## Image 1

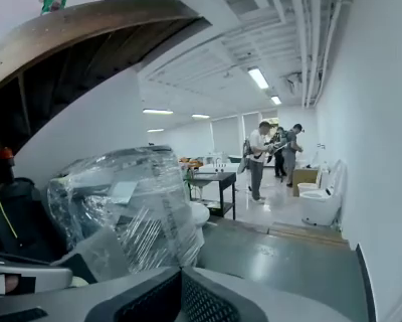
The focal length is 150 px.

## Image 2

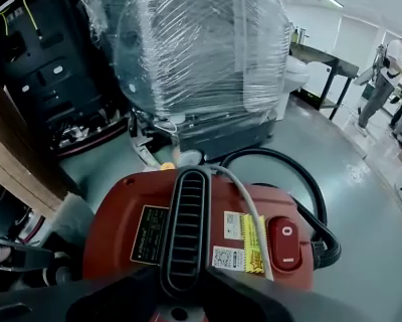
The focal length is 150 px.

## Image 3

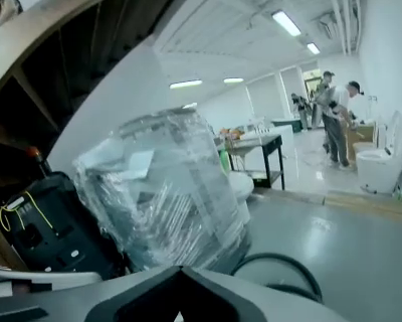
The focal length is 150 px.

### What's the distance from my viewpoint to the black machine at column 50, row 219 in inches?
22.7 inches from the camera.

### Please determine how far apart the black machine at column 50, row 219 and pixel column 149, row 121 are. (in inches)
approx 31.6 inches

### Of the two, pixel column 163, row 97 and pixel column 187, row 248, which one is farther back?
Pixel column 163, row 97 is deeper.

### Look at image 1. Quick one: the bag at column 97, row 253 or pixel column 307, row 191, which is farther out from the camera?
Pixel column 307, row 191 is the more distant one.

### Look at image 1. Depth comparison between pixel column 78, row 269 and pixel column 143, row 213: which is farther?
The more distant is pixel column 143, row 213.

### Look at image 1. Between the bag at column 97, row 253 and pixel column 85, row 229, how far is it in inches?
~18.4 inches

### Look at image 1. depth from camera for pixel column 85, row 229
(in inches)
Around 19.0 inches.

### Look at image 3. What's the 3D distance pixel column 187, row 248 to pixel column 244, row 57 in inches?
Best guess: 188.5 inches.

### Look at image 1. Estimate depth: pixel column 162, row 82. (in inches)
The depth is 121.2 inches.

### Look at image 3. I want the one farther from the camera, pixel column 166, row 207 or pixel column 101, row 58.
Pixel column 101, row 58, by depth.

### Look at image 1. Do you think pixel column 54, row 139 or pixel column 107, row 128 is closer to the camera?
That would be pixel column 54, row 139.

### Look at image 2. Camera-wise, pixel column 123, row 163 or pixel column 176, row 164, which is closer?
Pixel column 176, row 164 is the nearer one.

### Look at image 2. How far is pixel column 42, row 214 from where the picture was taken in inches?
Looks like 15.9 inches.

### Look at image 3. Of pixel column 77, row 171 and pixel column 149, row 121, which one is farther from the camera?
Pixel column 149, row 121, it's more distant.

